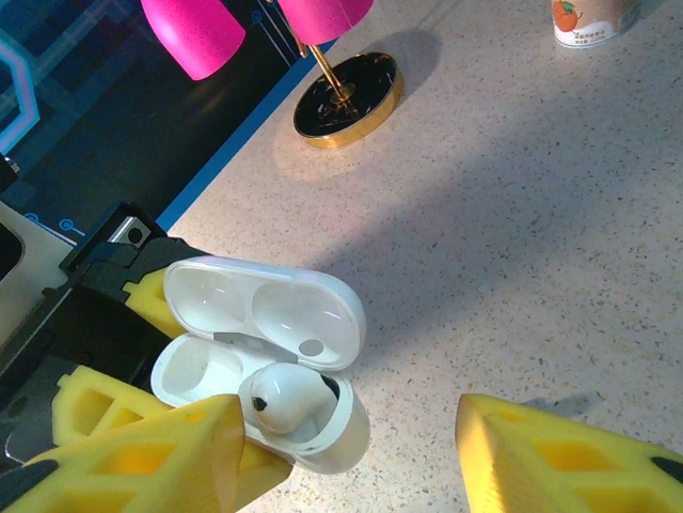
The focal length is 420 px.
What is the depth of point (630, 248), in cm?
29.9
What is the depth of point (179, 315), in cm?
11.5
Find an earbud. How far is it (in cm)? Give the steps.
Position in the image: (285, 395)
Edge pixels: (289, 363), (289, 433)
Span in pixels = 433 - 363 = 70 px
Real span ≈ 1.5 cm
Distance = focal length · real span / span in pixels = 420 · 1.5 / 70 = 9.0 cm
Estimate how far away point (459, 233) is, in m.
0.376
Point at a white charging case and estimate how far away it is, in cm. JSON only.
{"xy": [252, 315], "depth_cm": 10.3}
